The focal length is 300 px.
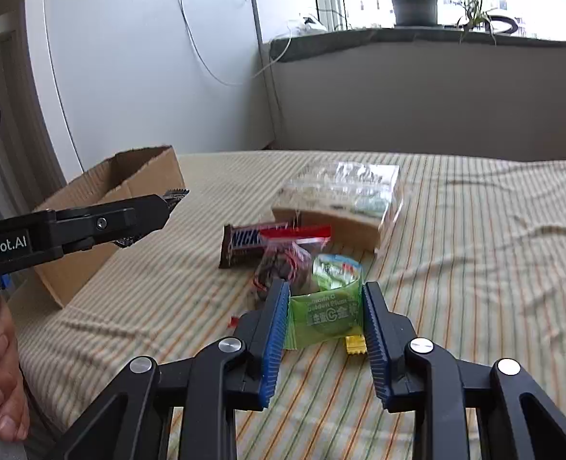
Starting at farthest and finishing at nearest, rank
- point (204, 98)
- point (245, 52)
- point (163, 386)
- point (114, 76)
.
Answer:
point (245, 52) → point (204, 98) → point (114, 76) → point (163, 386)

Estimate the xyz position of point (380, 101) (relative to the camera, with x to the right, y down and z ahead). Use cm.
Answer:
(25.0, -33.6, 69.2)

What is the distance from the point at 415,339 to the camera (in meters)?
0.075

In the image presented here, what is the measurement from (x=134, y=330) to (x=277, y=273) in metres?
0.123

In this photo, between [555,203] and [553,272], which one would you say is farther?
[555,203]

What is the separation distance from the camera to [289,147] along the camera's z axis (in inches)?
36.05

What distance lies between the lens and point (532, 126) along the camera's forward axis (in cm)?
51.8

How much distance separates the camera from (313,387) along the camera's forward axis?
0.146 m

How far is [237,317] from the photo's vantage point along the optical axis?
19.2 cm

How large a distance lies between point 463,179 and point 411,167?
0.068 meters

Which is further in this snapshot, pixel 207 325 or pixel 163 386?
pixel 207 325

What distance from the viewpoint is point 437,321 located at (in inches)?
6.27

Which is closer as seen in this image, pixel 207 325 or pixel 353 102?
pixel 207 325

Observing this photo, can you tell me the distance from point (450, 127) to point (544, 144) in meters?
0.277

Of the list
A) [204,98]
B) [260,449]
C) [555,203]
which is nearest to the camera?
[260,449]

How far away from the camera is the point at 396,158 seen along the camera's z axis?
14.04 inches

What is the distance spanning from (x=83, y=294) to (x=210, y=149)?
505 millimetres

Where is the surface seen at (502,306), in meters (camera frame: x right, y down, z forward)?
(0.141, 0.053, 0.151)

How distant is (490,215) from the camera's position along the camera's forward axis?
0.228 meters

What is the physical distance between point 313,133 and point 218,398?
855 mm

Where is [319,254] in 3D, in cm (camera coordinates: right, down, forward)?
(2.5, 1.7, 20.1)

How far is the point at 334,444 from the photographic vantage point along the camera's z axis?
11.5cm

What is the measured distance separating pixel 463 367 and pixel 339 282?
0.375ft
